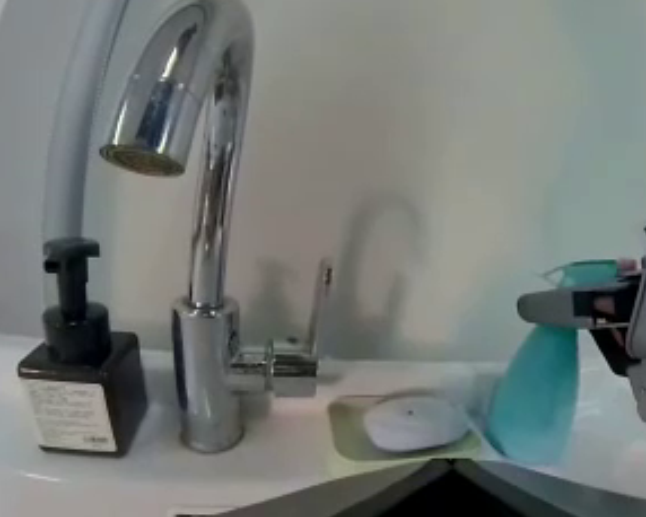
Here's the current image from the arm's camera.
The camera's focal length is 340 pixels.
**Question:** How far away does the bottle at (531,384) sit from the point where this was shot?
**Answer:** 9.6 inches or so.

**Question:** How far are the bottle at (531,384) and pixel (206,312) from each other?
**Answer:** I'd say 10.4 inches.

**Question:** distance from camera to pixel (242,314)?
**Answer:** Looks like 17.7 inches.

**Question:** Depth to pixel (206,312), please.
**Answer:** It's roughly 9.0 inches from the lens.

**Question:** How far is pixel (466,147) to pixel (346,5)?
**Answer:** Estimated: 9.9 inches.

**Question:** I'm trying to tell which is farther from the camera, pixel (233,168) or pixel (346,5).
**Answer:** Pixel (346,5) is more distant.

